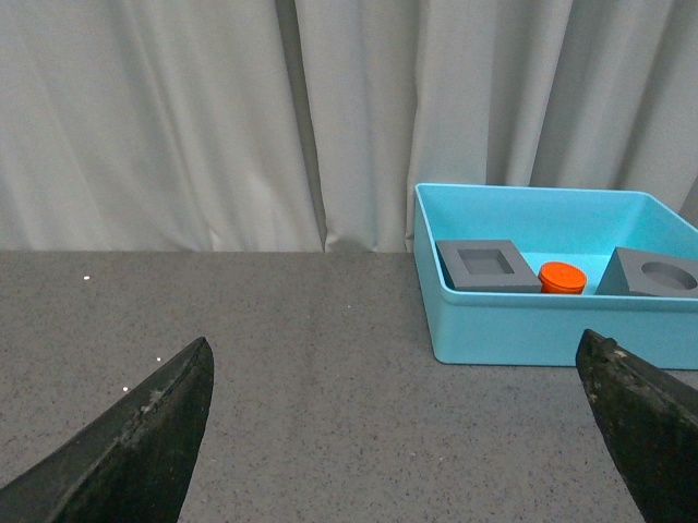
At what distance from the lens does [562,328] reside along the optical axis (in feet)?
1.346

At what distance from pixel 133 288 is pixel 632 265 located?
59.0 centimetres

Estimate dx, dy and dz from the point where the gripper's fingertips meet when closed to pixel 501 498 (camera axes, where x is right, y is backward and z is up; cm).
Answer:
(10.8, -23.2, -16.0)

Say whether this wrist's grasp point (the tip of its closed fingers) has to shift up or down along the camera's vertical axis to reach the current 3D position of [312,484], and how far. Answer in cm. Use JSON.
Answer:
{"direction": "down", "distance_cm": 15.2}

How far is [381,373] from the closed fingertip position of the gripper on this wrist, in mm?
351

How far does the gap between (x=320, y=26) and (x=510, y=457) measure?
0.448 meters

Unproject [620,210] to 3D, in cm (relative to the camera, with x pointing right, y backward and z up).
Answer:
(37.7, -59.9, 7.9)

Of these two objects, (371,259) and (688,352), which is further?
(371,259)

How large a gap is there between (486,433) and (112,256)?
1.759ft

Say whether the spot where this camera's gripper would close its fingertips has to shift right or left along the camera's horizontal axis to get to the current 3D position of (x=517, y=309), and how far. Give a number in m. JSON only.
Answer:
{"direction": "right", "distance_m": 0.144}

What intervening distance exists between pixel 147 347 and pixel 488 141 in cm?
47.5

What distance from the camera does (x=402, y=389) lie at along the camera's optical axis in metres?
0.423

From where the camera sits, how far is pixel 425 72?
48.3cm

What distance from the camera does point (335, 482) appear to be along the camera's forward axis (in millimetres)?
343

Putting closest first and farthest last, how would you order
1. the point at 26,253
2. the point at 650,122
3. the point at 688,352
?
the point at 688,352, the point at 650,122, the point at 26,253

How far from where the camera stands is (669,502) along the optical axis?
75 millimetres

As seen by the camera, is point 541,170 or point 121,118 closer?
point 121,118

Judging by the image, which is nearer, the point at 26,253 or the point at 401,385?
the point at 401,385

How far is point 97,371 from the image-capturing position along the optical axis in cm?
43.5

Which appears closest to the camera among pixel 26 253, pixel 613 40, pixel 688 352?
pixel 688 352

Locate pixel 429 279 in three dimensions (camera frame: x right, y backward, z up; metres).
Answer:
(0.088, -0.475, -0.013)

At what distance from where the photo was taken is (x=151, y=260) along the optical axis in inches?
23.92

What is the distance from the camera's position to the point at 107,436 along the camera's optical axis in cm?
6.7

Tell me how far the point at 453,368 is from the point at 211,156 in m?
0.393

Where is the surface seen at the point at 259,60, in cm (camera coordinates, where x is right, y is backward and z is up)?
(-9.9, -48.0, 23.0)

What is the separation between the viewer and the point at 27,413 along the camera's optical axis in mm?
391

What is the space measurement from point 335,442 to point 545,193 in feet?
1.417
